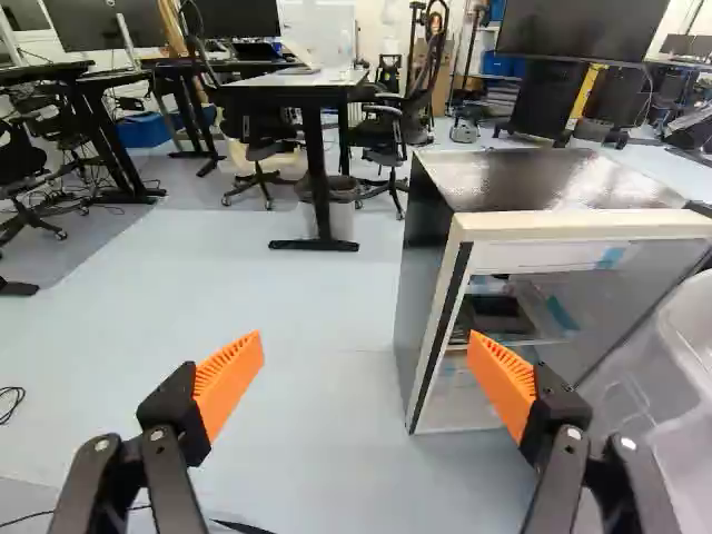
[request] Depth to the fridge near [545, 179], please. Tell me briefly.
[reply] From the lens, the fridge near [545, 179] is about 1.7 ft away.
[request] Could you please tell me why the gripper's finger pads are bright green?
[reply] They're actually orange, not green.
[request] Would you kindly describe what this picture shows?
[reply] It shows a gripper's two fingers in front of a pale floor, with a small fridge-like cabinet with a clear front on the right and desks, office chairs and screens in the background.
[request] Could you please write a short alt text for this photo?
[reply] An open gripper in an office-like workspace with desks, chairs and monitors.
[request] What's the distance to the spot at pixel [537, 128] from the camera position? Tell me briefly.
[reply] The spot at pixel [537, 128] is at a depth of 11.7 ft.
